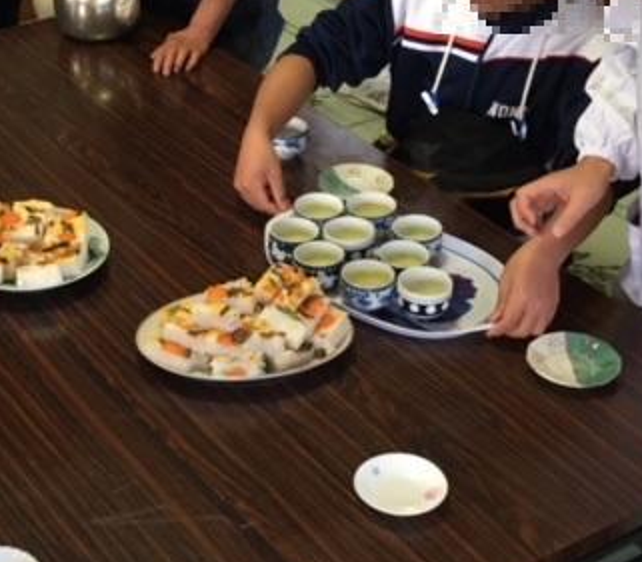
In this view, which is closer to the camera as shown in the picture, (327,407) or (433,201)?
(327,407)

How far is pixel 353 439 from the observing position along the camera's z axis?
57.1 inches

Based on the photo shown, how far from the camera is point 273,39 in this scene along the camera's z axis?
9.01ft

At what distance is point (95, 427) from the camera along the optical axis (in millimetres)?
1451

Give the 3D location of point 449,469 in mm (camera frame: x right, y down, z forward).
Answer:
(135, 199, 1421)

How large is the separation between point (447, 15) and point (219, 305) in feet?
2.58

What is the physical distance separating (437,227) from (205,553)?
0.63m

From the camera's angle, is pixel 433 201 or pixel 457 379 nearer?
pixel 457 379

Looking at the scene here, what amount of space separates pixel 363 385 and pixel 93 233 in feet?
1.47

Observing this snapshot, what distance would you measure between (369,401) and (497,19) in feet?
2.56

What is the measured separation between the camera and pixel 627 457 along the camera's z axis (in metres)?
1.46

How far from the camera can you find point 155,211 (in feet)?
6.05

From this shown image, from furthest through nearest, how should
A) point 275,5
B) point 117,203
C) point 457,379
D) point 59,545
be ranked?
1. point 275,5
2. point 117,203
3. point 457,379
4. point 59,545

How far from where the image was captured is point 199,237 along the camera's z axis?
1786 millimetres

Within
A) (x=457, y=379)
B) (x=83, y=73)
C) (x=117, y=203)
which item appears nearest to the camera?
(x=457, y=379)

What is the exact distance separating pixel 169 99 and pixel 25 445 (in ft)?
2.87

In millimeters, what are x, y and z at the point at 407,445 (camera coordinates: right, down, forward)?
(92, 178, 1449)

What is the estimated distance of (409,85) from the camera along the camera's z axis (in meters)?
2.22

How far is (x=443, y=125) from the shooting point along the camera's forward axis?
2204 mm

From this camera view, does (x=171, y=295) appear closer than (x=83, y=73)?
Yes

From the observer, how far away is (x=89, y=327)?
161cm

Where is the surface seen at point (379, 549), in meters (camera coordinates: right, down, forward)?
(0.06, 0.26, 1.32)

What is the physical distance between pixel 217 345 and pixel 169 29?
105 cm
